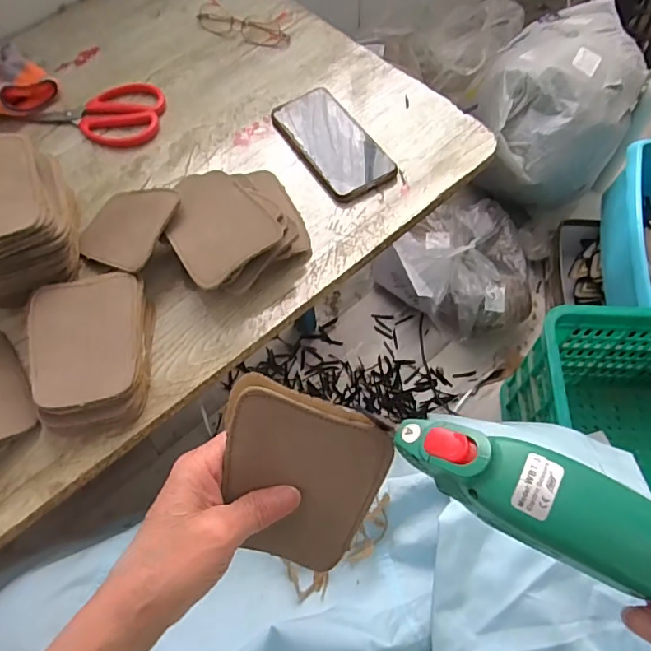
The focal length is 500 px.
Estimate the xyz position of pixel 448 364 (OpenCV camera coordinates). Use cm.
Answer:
(24.8, 7.8, 102.1)

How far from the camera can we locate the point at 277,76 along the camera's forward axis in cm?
63.6

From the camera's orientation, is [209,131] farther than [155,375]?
Yes

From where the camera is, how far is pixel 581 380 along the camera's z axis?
94.6 cm

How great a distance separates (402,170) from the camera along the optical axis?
54.6 centimetres

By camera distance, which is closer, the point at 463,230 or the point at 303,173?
the point at 303,173

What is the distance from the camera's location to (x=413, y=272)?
3.157ft

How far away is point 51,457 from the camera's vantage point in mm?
416

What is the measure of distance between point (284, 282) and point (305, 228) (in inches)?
2.57

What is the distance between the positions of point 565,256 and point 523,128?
0.314 meters

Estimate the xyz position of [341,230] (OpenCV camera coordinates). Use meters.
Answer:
(0.017, -0.097, 0.513)

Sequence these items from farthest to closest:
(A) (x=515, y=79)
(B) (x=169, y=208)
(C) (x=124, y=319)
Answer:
(A) (x=515, y=79) > (B) (x=169, y=208) > (C) (x=124, y=319)

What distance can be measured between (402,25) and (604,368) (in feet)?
2.951

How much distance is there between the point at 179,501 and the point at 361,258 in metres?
0.301

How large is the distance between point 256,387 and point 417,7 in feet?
4.136

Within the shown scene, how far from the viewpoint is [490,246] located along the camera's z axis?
1.026 meters

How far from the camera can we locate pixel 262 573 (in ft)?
1.638

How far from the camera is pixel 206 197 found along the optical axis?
0.480m

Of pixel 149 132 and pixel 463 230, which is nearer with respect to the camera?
pixel 149 132

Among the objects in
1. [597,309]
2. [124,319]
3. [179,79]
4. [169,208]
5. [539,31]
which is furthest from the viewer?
[539,31]

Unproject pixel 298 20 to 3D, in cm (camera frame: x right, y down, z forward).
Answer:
(-3.7, -41.3, 68.4)

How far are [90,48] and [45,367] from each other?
500 millimetres

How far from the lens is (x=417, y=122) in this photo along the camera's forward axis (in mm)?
581
